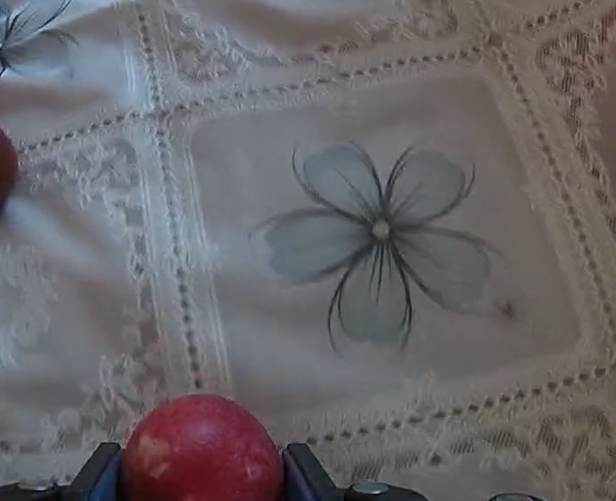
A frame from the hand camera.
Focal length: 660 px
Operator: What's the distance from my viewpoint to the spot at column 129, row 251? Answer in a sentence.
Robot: The camera is separated from the spot at column 129, row 251 by 0.216 meters.
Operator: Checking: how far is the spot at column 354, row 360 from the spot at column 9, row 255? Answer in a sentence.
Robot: The estimated distance from the spot at column 9, row 255 to the spot at column 354, row 360 is 0.125 meters.
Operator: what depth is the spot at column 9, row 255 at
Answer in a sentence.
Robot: Measured from the camera, the spot at column 9, row 255 is 0.217 meters away.
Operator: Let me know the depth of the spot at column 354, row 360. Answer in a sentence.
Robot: The spot at column 354, row 360 lies at roughly 0.205 meters from the camera.
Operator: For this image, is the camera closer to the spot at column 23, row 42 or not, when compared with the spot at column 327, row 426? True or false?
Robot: False.
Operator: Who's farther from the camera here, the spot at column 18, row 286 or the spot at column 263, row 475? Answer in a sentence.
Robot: Of the spot at column 18, row 286 and the spot at column 263, row 475, the one farther from the camera is the spot at column 18, row 286.
